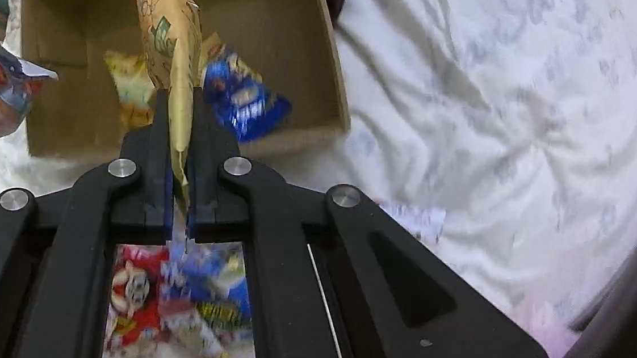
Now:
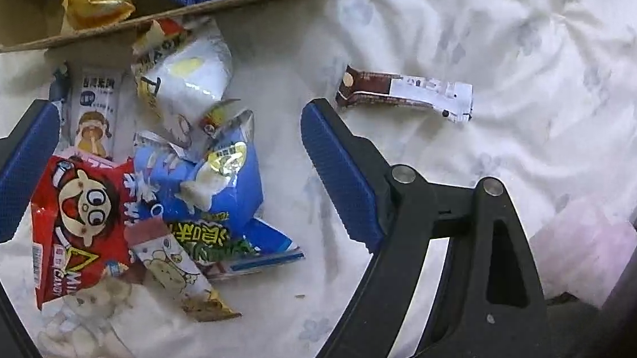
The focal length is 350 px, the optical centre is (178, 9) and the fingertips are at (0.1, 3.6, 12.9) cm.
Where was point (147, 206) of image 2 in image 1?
[178, 290]
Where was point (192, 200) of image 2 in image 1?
[214, 290]
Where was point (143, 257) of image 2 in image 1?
[172, 326]
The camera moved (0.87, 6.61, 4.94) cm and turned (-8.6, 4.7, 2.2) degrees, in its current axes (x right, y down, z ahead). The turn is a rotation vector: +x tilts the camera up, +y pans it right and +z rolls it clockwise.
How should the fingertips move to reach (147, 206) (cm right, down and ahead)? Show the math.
In image 1: (178, 290)
Lens distortion: too large to triangulate
Depth: about 20.0 cm
Right of the camera: about -2.0 cm
Down from the camera: about 12.8 cm
From the fingertips = (right, down, depth) - fingertips = (-2.0, 12.8, 20.0) - (0.1, 3.6, 12.9) = (-2.1, 9.2, 7.1) cm
If I closed now, would that point be between the fingertips? no
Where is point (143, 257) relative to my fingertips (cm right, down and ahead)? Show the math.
In image 1: (172, 326)
Lens distortion: too large to triangulate
Depth: about 18.0 cm
Right of the camera: about -2.2 cm
Down from the camera: about 15.7 cm
From the fingertips = (right, down, depth) - fingertips = (-2.2, 15.7, 18.0) - (0.1, 3.6, 12.9) = (-2.3, 12.1, 5.1) cm
If I closed now, would that point be between the fingertips? no
